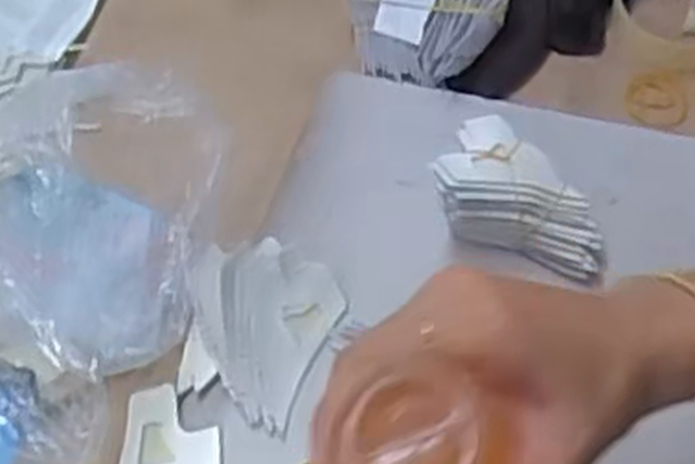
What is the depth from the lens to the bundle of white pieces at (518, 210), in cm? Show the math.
Edge pixels: (447, 153), (598, 281)
Real size across the view ≈ 10.7 cm
Apparent size = √((598 − 447)² + (281 − 153)²) = 198 px
Focal length ≈ 1040 px
Distance from the camera = focal length × real size ÷ apparent size = 1040 × 10.7 ÷ 198 = 56.2 cm
